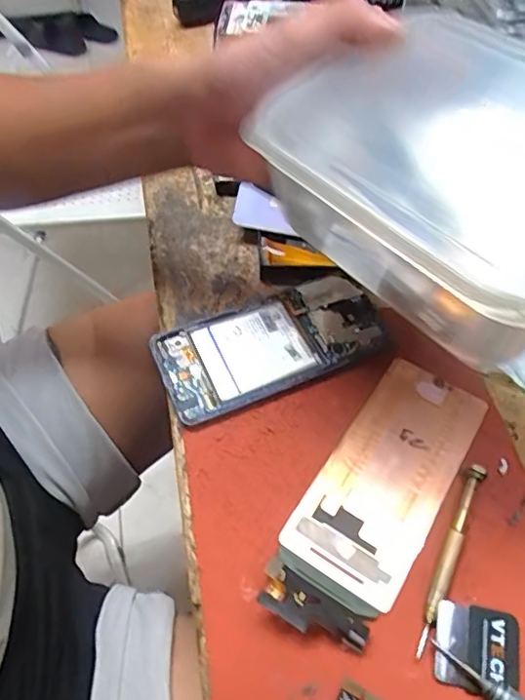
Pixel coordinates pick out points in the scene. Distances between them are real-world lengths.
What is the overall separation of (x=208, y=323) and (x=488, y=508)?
8.47 inches

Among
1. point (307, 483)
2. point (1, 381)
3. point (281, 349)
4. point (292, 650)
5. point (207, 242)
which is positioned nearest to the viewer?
point (292, 650)

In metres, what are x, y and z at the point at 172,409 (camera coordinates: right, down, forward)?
(-0.060, 0.040, 0.364)

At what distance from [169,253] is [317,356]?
0.500 feet

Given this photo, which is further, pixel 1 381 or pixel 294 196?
pixel 1 381

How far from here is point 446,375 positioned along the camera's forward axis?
1.236ft

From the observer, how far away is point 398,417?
1.180 feet

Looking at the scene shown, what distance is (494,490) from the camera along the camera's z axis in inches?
13.03

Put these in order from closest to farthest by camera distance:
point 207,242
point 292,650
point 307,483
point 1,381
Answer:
point 292,650 < point 307,483 < point 207,242 < point 1,381

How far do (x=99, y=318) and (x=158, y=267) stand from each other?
0.12m

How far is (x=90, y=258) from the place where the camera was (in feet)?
4.48

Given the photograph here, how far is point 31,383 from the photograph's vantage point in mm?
499

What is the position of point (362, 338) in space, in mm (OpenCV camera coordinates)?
(70, -8, 387)

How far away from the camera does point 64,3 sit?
172.2cm

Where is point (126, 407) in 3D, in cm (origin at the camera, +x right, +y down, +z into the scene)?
(-13.8, 5.8, 55.9)

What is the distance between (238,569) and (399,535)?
0.09 meters

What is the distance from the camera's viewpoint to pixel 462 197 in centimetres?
35.3

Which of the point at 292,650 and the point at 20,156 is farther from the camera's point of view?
the point at 20,156

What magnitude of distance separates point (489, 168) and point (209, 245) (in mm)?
217

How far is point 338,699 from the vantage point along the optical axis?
0.27 metres

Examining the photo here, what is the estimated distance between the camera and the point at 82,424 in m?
0.51

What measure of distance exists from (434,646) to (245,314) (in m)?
0.23

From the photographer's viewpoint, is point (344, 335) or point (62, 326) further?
point (62, 326)
